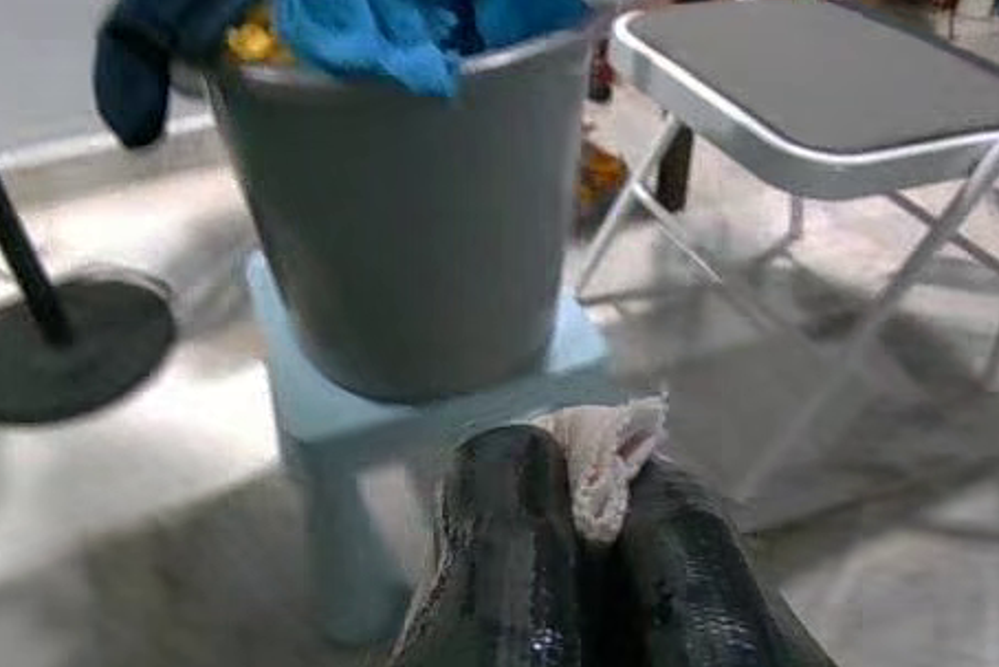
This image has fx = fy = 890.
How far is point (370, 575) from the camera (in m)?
0.909
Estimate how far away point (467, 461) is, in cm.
8.5
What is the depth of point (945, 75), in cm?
91.4
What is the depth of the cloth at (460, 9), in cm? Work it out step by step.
Real size ≈ 18.9 cm
Opposite edges: (278, 17), (584, 5)
Size in pixels = sqrt((584 - 278)^2 + (17 - 5)^2) = 306 px
Distance = focal length * real size / size in pixels = 890 * 18.9 / 306 = 55.0 cm
